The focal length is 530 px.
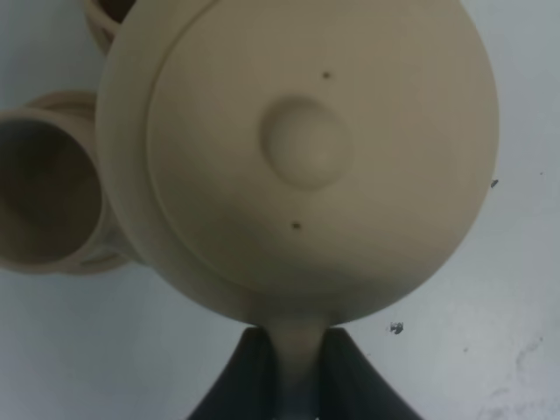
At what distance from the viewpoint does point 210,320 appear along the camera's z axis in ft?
0.728

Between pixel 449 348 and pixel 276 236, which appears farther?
pixel 449 348

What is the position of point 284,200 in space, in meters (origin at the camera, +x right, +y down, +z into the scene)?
(0.000, -0.002, 0.101)

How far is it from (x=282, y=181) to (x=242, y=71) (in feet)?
0.071

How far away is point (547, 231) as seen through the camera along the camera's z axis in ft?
0.714

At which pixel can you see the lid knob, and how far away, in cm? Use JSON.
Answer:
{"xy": [306, 143], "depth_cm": 9.7}

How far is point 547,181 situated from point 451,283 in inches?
2.20

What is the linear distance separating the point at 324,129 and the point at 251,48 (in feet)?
0.066

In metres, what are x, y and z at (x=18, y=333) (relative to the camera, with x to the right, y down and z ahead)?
(-0.111, 0.050, 0.224)

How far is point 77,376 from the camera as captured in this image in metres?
0.226

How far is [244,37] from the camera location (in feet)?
0.321

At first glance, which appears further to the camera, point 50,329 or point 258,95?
point 50,329

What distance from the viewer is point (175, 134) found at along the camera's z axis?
100 mm

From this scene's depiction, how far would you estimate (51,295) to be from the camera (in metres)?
0.221

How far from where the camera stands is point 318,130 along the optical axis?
0.097 m

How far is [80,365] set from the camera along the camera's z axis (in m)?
0.226
